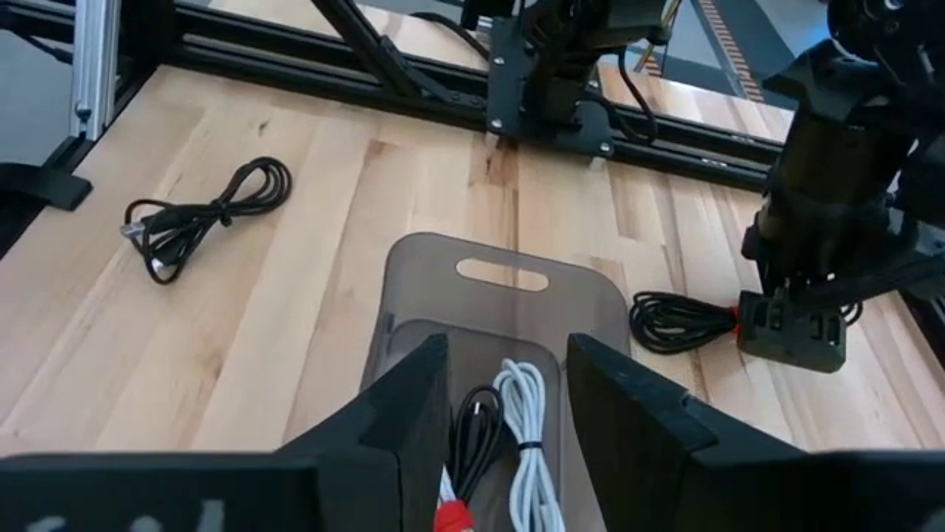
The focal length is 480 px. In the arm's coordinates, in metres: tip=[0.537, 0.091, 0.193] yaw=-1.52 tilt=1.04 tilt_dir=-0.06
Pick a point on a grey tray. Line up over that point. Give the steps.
Grey tray: at (502, 288)
Going straight down, the gripper lands at: (421, 523)
Offset right in the picture ≈ 0.049 m
Offset up in the picture ≈ 0.160 m
Picture right, in the arm's axes = (cos(yaw), sin(yaw)) = (cos(-1.52), sin(-1.52)) = (0.051, -0.999)
Picture up, in the arm's axes = (-sin(yaw), cos(yaw)) = (0.999, 0.051)
Move = offset right · picture right + offset up · picture up = 0.049 · (0.051, -0.999) + 0.160 · (0.999, 0.051) = (0.162, -0.041) m
New position = tip + move = (0.537, 0.091) + (0.162, -0.041) = (0.699, 0.050) m
Distance to move = √(0.162² + (-0.041)²) = 0.167 m
Lined up to begin with (within 0.02 m)? 0.167 ≥ 0.02, so no
